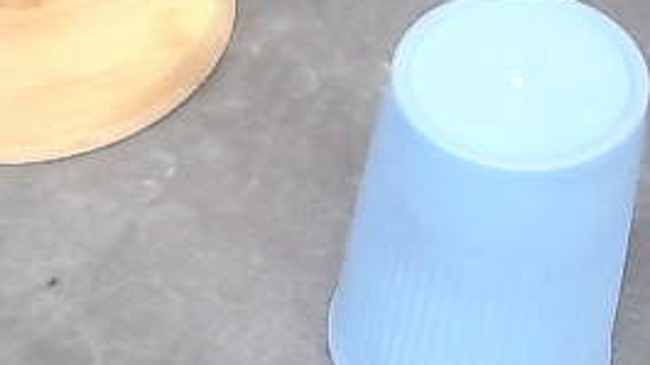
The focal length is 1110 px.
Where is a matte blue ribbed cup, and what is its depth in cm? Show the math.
Pixel: (477, 300)
Edge pixels: (360, 200), (627, 242)
Size in pixels = √((627 - 360)² + (242 - 200)²) = 270 px
Actual size ≈ 6.5 cm
Depth = focal length · actual size / size in pixels = 1110 · 6.5 / 270 = 26.7 cm
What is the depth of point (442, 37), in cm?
25.6
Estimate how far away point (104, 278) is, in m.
0.354
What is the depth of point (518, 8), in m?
0.258
